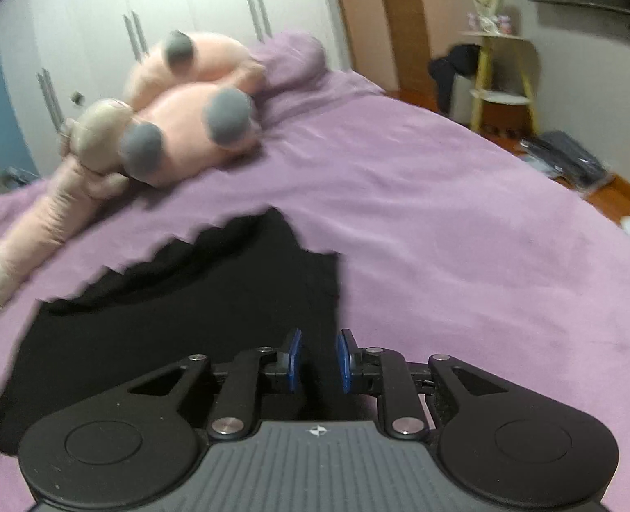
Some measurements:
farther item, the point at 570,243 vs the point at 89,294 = point at 89,294
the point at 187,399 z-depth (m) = 0.066
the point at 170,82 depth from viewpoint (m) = 0.543
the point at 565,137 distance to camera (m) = 1.173
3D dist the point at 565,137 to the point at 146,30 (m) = 2.600
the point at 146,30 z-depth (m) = 1.347
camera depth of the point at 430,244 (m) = 0.255
